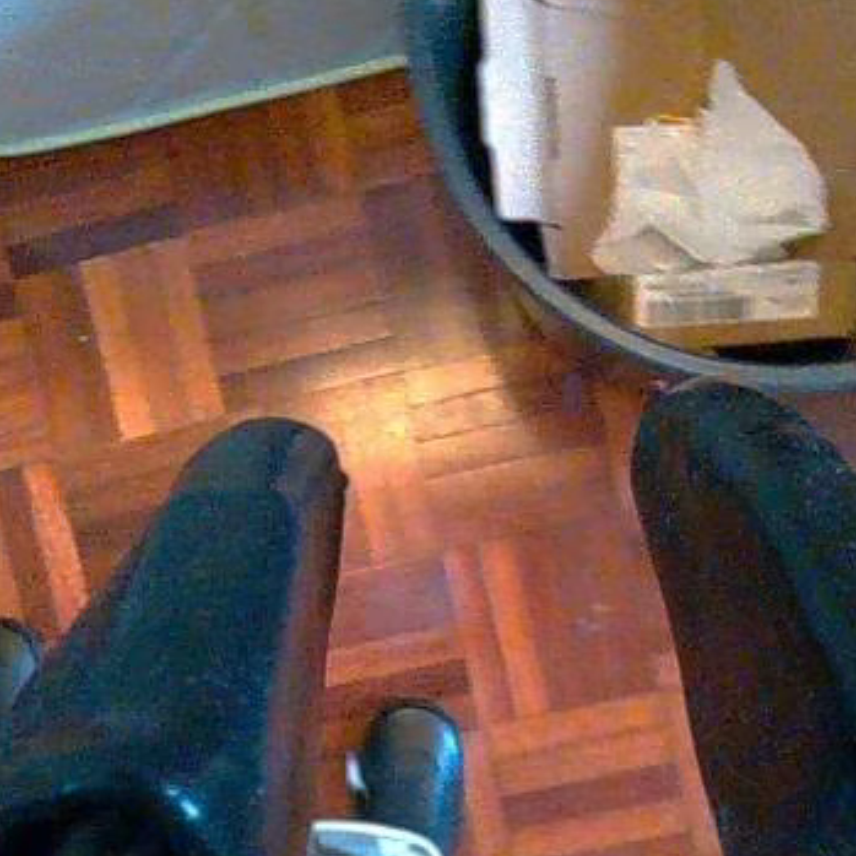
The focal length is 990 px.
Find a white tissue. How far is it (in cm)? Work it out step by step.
Pixel: (714, 190)
Opposite edges: (594, 260), (790, 134)
Size in pixels = sqrt((790 - 594)^2 + (260 - 134)^2) = 233 px
Actual size: about 11.9 cm
Distance = focal length * actual size / size in pixels = 990 * 11.9 / 233 = 50.6 cm
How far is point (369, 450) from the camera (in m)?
0.69
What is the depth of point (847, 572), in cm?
6.5
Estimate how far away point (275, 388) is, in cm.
69.2
